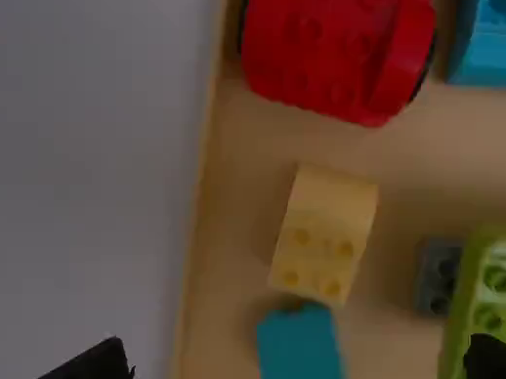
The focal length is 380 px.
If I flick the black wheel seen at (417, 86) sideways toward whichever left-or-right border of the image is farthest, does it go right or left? left
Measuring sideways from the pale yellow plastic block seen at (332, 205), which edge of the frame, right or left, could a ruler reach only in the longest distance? left
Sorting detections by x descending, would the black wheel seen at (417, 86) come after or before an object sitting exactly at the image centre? before
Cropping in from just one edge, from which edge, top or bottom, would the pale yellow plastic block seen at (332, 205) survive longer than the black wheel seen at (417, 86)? top
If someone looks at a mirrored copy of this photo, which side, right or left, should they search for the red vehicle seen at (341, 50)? left
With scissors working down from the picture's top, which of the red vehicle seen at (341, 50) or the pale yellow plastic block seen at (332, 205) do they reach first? the red vehicle
